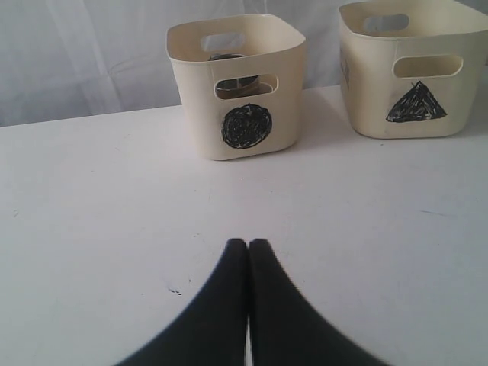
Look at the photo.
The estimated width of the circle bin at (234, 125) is 15.8 centimeters.
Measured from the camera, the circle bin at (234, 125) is 48.6 centimeters away.
